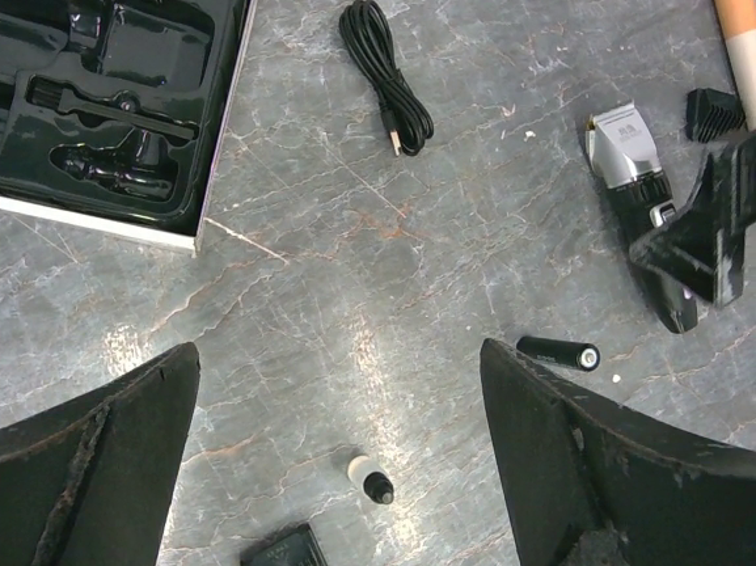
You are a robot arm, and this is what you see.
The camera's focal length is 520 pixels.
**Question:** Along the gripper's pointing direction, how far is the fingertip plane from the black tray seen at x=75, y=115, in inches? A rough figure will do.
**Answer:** About 6 in along the axis.

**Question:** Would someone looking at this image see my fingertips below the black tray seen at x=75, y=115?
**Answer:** Yes.

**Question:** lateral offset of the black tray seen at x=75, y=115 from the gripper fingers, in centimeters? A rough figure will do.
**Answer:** For the black tray seen at x=75, y=115: 14 cm to the left.

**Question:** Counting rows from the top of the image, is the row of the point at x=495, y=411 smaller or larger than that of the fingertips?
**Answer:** The row number is larger for the point at x=495, y=411.

